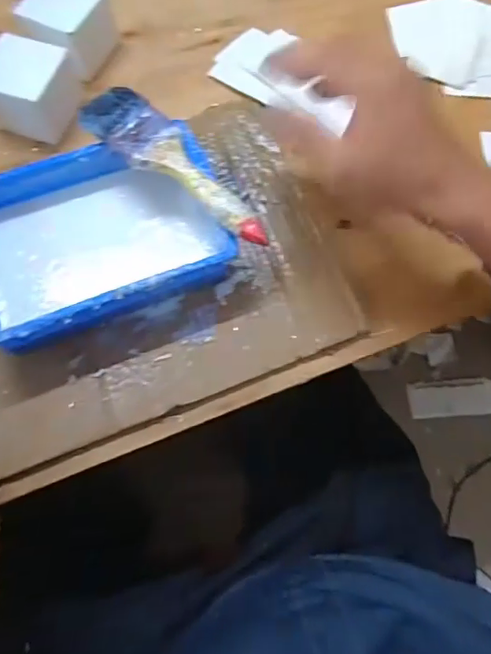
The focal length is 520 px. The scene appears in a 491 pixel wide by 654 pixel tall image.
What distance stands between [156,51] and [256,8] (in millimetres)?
139

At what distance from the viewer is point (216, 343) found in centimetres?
43.7

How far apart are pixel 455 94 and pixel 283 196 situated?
22.6 centimetres

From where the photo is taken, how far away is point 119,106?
403 millimetres

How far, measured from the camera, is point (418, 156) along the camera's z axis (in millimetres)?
317

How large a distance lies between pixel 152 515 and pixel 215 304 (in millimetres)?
233

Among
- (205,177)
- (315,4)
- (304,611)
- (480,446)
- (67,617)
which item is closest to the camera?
(205,177)

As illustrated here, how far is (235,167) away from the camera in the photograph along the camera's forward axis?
0.479 m

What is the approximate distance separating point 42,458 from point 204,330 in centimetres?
15.1

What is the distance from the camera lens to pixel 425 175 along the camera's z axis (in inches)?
12.63

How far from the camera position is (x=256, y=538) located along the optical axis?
58.4cm

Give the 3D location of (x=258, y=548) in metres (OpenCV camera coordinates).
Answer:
(0.014, 0.217, 0.578)

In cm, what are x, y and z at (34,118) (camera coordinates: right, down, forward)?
(-18.9, -18.7, 44.7)

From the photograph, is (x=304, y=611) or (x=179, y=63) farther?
(x=179, y=63)

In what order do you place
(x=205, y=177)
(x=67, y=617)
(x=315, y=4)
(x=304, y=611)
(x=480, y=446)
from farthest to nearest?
(x=480, y=446) → (x=315, y=4) → (x=67, y=617) → (x=304, y=611) → (x=205, y=177)

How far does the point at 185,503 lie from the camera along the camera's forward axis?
569 millimetres

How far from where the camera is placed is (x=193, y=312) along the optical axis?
444mm

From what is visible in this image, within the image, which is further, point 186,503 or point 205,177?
point 186,503

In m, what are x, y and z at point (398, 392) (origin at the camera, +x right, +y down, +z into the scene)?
(0.346, 0.139, 1.224)

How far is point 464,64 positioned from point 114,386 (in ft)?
1.560

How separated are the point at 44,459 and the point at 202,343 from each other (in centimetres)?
14.2

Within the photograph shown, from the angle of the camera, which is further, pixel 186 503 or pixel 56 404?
pixel 186 503

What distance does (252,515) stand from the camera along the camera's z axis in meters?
0.591
